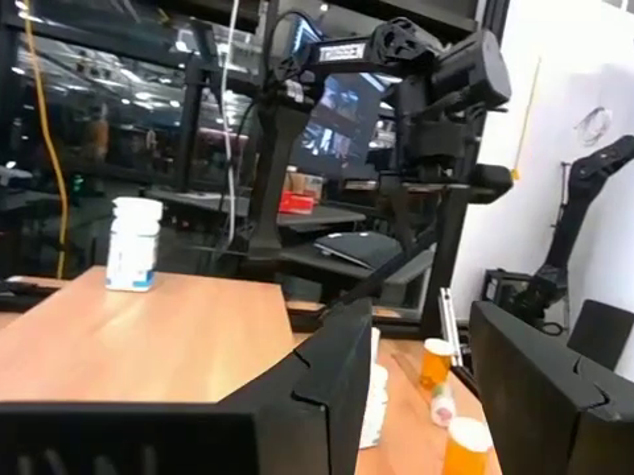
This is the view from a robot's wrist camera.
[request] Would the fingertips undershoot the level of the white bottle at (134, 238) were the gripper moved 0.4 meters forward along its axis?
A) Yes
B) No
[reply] B
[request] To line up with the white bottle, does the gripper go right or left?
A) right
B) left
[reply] B
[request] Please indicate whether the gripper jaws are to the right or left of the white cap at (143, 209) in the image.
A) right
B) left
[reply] A
